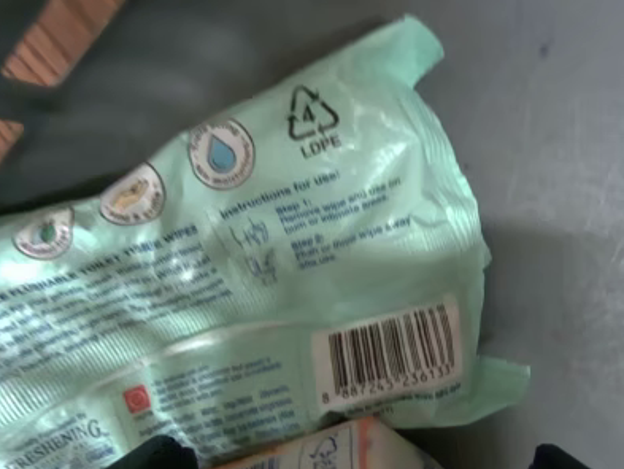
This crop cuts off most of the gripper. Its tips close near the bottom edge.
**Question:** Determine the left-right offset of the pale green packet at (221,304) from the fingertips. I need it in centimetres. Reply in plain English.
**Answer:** Roughly 2.6 centimeters to the left for the pale green packet.

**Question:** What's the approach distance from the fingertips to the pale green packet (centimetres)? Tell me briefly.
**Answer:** Estimated 1.9 centimeters.

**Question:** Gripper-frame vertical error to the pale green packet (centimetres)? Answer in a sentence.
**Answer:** Jog 2.4 centimeters up.

